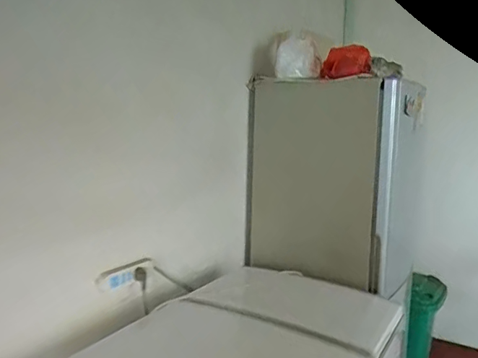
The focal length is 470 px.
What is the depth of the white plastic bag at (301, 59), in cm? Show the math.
Edge pixels: (275, 59), (322, 59)
True size ~ 18.0 cm
Size in the image = 322 - 275 = 47 px
Depth = focal length * true size / size in the image = 470 * 18.0 / 47 = 180.0 cm
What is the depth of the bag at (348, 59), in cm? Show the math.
Edge pixels: (321, 65), (371, 57)
True size ~ 18.5 cm
Size in the image = sqrt((371 - 321)**2 + (65 - 57)**2) = 51 px
Depth = focal length * true size / size in the image = 470 * 18.5 / 51 = 170.5 cm
